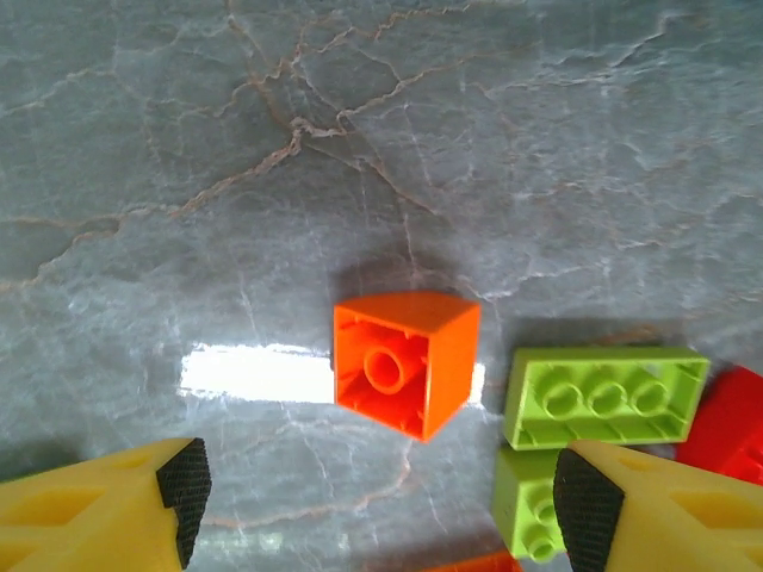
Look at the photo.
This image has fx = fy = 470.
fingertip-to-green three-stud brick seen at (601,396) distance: 9.8 centimetres.
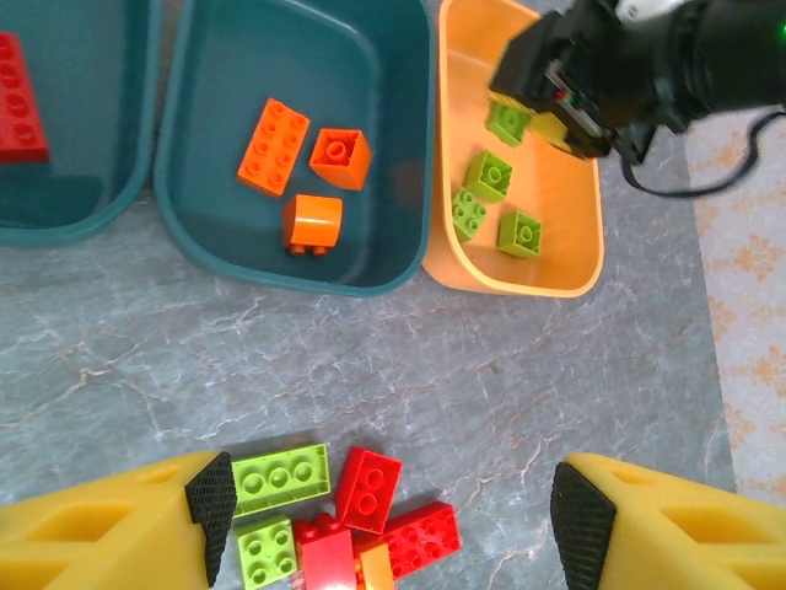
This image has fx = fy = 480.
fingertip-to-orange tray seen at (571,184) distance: 39.8 centimetres.
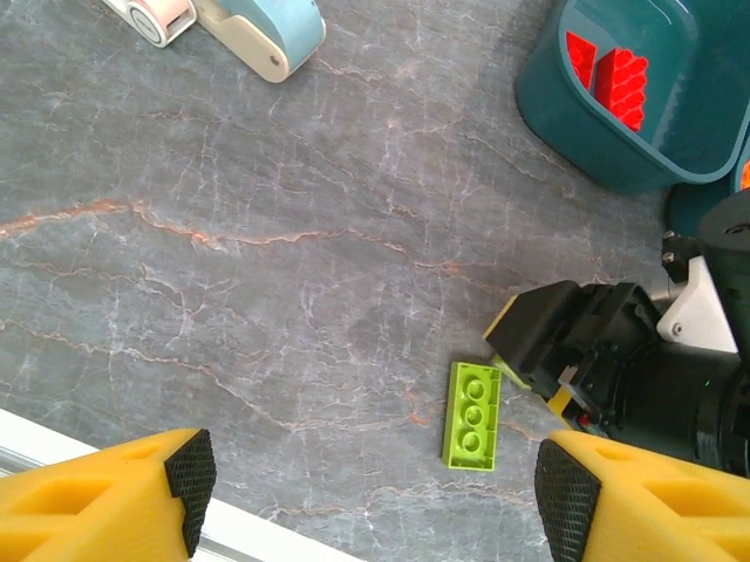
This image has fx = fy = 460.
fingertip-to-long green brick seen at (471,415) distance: 21.4 centimetres.
